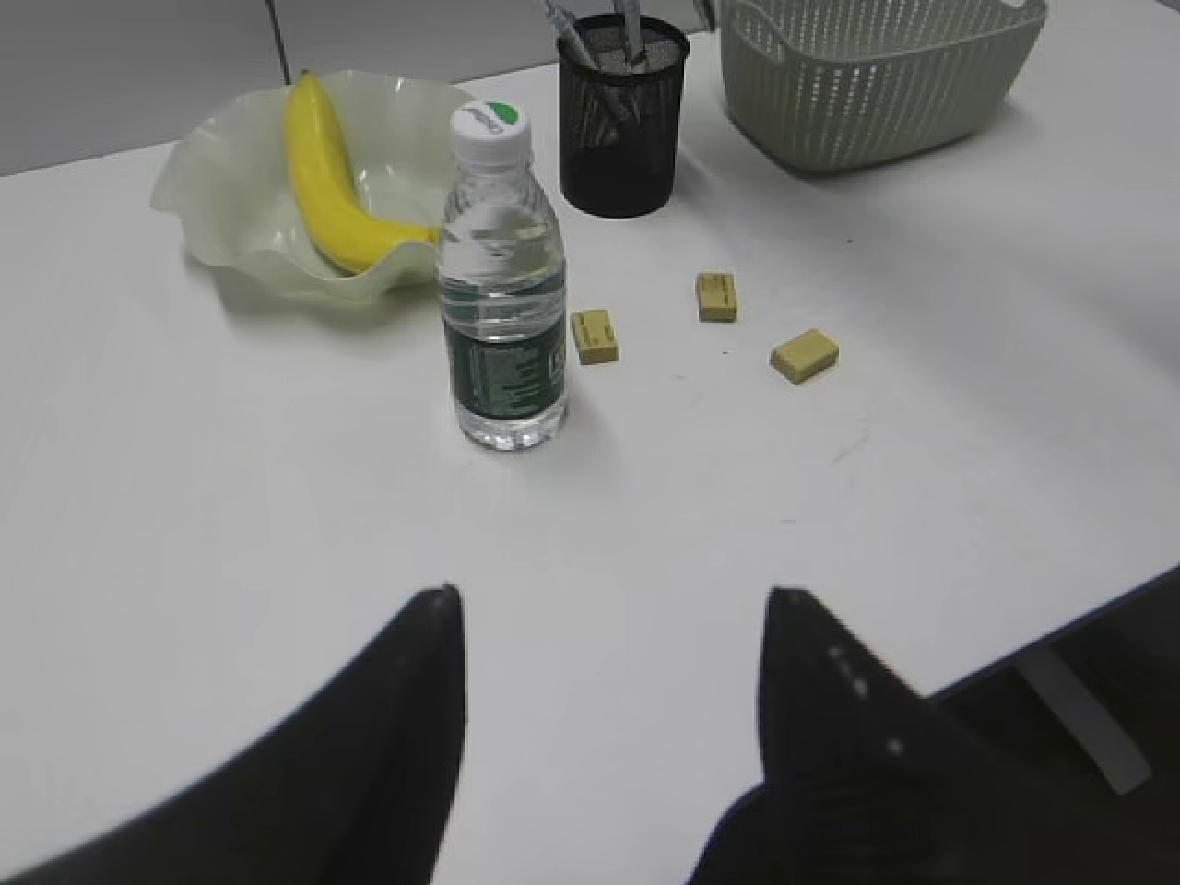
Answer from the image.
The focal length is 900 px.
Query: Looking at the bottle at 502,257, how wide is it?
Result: Around 2.1 inches
